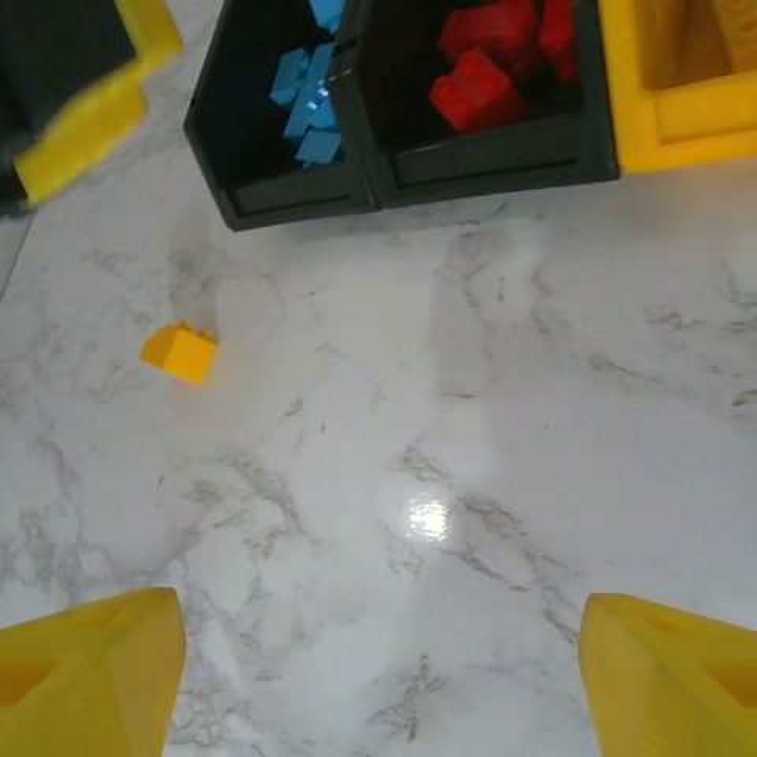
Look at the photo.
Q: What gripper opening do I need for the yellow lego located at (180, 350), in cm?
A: 4.0 centimetres
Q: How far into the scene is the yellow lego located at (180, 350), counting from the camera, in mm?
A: 389 millimetres
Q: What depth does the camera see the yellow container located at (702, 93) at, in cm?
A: 21.7 centimetres
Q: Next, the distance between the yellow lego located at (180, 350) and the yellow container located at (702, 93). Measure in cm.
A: 30.5 centimetres
